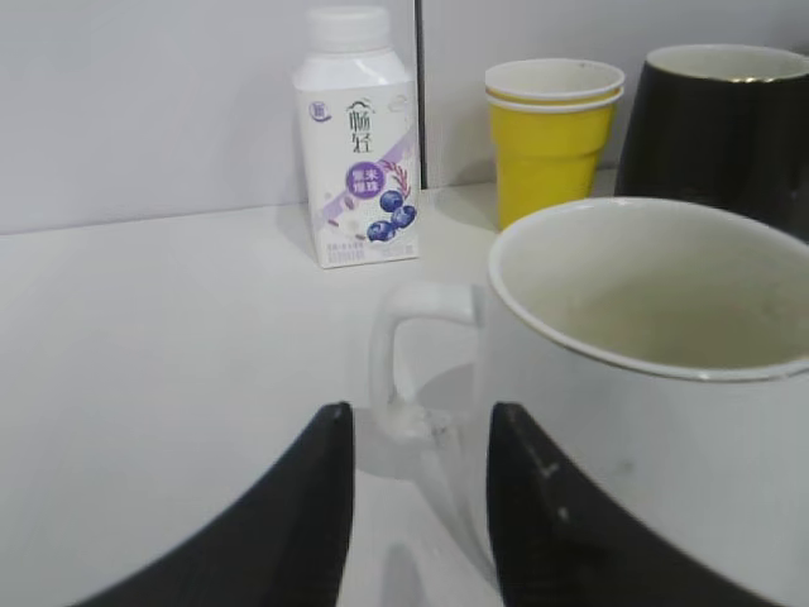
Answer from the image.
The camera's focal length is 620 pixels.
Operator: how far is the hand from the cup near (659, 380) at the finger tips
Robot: 48 mm
